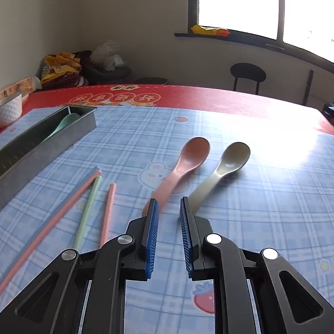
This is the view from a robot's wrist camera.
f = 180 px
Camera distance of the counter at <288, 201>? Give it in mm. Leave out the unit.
191
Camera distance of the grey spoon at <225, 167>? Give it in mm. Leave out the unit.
227
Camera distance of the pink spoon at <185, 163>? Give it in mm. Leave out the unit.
234
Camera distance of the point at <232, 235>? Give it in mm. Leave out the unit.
164
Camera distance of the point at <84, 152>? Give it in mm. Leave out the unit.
273
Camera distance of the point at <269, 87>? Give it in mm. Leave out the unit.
1081
